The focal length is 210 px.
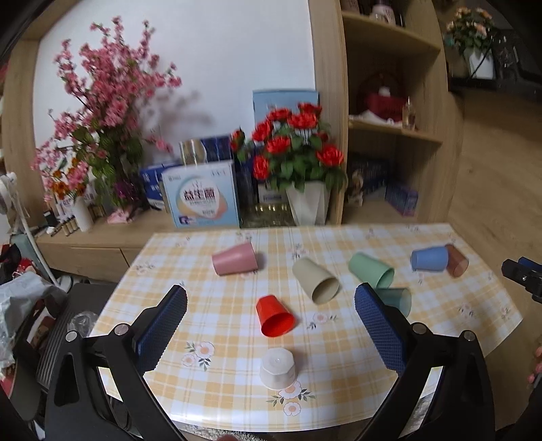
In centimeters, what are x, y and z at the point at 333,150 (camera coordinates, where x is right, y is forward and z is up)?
(17.6, 53.3, 20.8)

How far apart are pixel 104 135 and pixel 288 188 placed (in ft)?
2.824

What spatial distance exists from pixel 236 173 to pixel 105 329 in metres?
0.726

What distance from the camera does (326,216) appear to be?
0.768 metres

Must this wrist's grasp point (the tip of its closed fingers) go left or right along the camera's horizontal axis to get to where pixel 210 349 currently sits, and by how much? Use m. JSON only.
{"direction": "left", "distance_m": 0.111}

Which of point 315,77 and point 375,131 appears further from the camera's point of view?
point 375,131

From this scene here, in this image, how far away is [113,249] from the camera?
2.406 ft

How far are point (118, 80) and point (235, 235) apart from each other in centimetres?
85.0

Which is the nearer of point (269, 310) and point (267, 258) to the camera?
point (269, 310)

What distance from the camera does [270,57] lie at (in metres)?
0.704

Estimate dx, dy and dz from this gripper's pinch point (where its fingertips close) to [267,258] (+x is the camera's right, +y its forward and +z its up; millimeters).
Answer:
(-5, 442, -56)

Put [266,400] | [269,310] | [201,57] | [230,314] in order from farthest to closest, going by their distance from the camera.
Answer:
[201,57]
[230,314]
[269,310]
[266,400]

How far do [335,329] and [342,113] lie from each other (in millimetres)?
557

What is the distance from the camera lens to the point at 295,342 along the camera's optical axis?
0.346 m

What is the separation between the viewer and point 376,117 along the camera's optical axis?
645 mm

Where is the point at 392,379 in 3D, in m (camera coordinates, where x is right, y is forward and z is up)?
(0.215, 0.244, -0.270)

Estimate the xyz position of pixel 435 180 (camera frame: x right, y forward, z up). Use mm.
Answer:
(647, 610, 176)

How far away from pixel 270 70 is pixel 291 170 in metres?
0.578

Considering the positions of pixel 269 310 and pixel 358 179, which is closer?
pixel 269 310

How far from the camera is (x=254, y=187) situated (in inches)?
35.63

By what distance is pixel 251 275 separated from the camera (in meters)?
0.516

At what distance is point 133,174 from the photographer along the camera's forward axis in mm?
877

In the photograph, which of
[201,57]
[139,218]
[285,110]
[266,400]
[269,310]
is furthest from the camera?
[139,218]

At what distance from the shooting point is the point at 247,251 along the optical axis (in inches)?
19.54

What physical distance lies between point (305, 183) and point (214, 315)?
449 mm

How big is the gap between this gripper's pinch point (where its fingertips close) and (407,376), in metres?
0.099

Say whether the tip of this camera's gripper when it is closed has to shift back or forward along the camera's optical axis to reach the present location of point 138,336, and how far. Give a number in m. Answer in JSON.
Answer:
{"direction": "back", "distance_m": 0.067}
